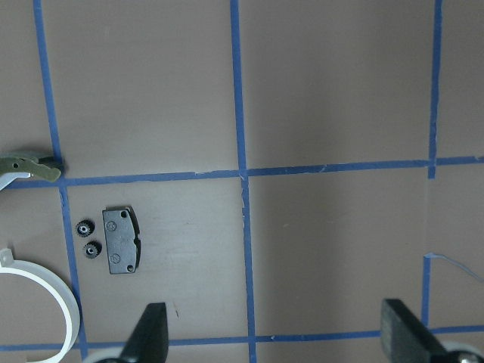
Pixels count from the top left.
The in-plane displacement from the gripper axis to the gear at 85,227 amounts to 22.4 centimeters to the left and 3.5 centimeters down.
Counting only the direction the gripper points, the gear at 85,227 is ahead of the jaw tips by 29.8 centimeters.
